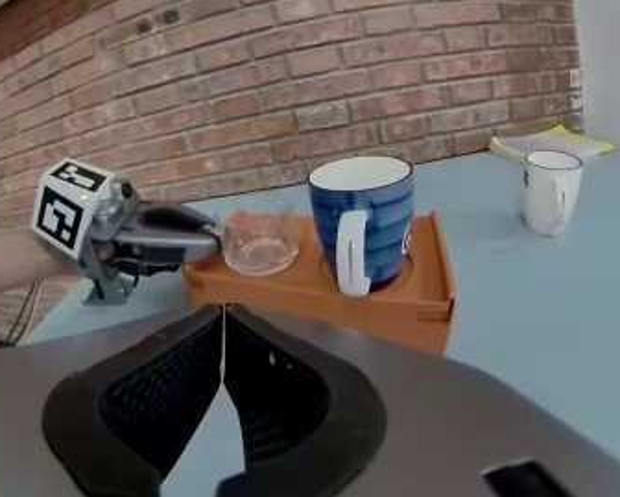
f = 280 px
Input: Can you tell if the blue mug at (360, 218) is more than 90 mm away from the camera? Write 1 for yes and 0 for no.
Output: 1
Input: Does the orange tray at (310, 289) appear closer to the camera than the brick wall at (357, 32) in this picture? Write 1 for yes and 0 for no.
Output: 1
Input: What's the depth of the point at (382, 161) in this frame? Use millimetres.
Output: ~227 mm
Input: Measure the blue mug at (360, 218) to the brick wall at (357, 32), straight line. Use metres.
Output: ~0.514 m
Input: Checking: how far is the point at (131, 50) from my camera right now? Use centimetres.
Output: ~42.2 cm
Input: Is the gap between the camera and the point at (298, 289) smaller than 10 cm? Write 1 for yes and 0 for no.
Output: 0
